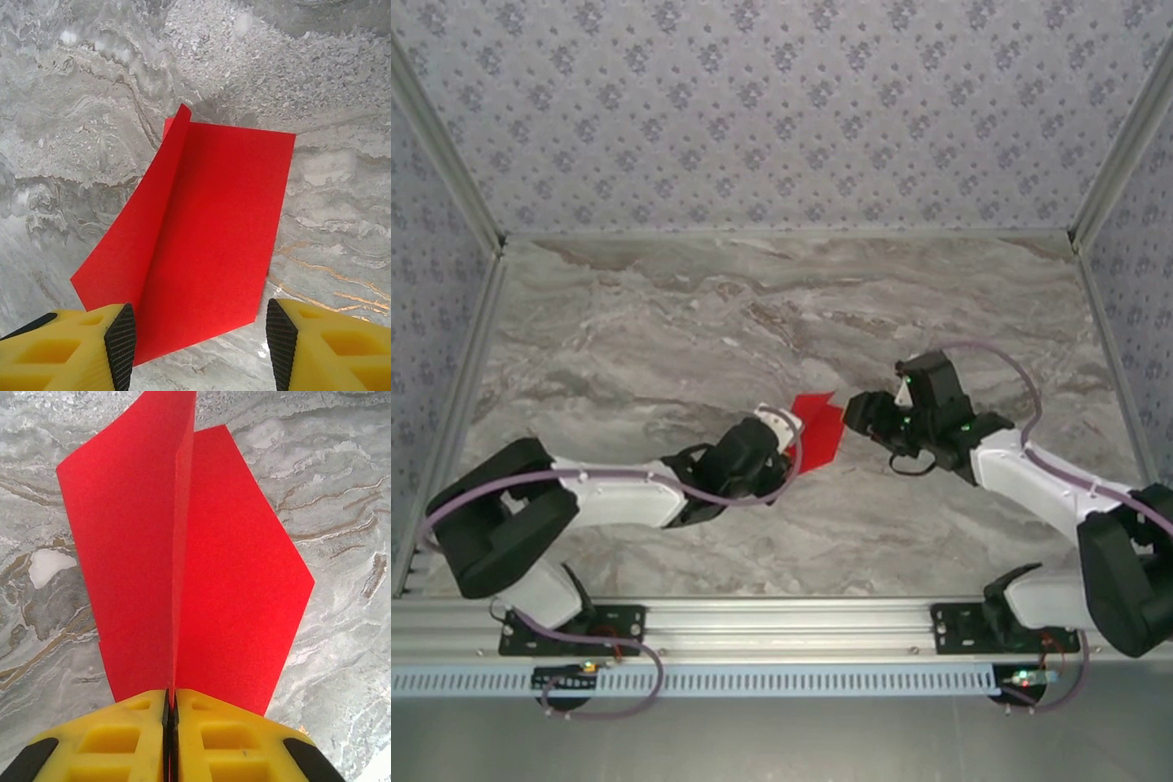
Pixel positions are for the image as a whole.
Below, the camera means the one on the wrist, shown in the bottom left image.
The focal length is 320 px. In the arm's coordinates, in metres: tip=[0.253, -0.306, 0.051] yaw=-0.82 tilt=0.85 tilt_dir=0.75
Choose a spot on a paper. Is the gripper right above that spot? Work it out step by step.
Paper: pixel (227, 578)
Spot straight below the gripper: (170, 710)
Gap right in the image ≈ 0.025 m
Gap up in the image ≈ 0.053 m
Image right, in the arm's axes = (cos(yaw), sin(yaw)) = (cos(-0.82), sin(-0.82)) = (0.682, -0.731)
Image up, in the arm's axes = (-sin(yaw), cos(yaw)) = (0.731, 0.682)
Move = gap right * image right + gap up * image up = 0.025 * (0.682, -0.731) + 0.053 * (0.731, 0.682) = (0.056, 0.018) m
Target = tip + move = (0.253, -0.306) + (0.056, 0.018) = (0.309, -0.288) m
Distance to move = sqrt(0.056^2 + 0.018^2) = 0.059 m
Lined up (within 0.02 m)? 0.059 >= 0.02, so no
